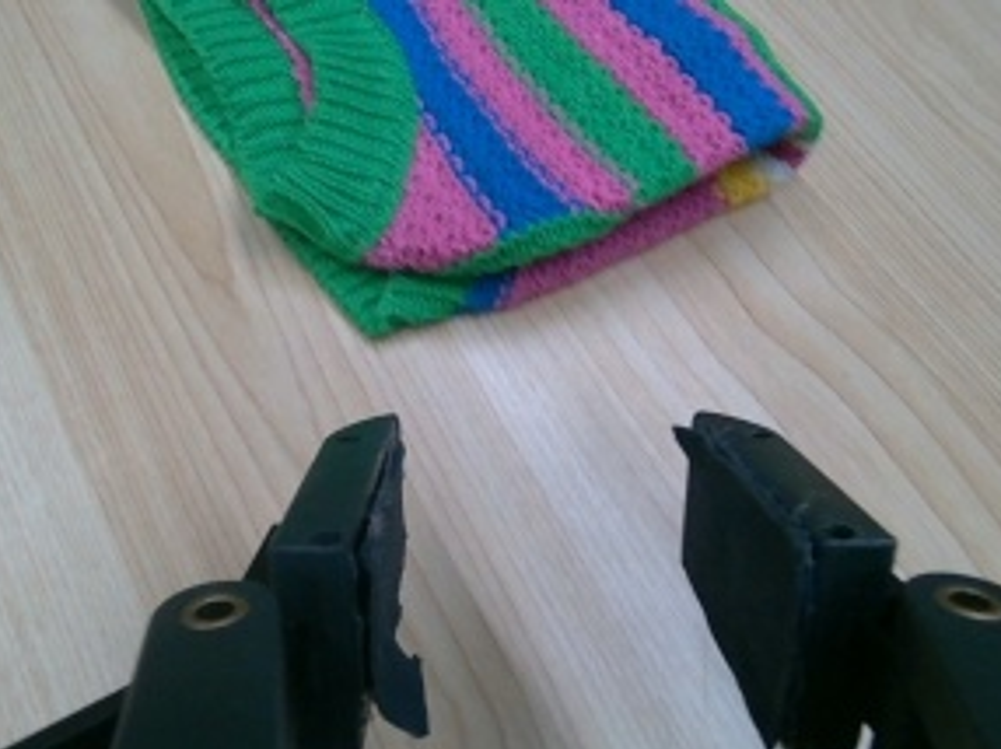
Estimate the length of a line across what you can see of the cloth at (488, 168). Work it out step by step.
Real span: about 13.6 cm
Edge pixels: (236, 168), (792, 168)
Span in the image = 792 - 236 = 556 px
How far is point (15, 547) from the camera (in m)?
0.136
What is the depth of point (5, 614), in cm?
13.1
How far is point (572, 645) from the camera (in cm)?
14.5
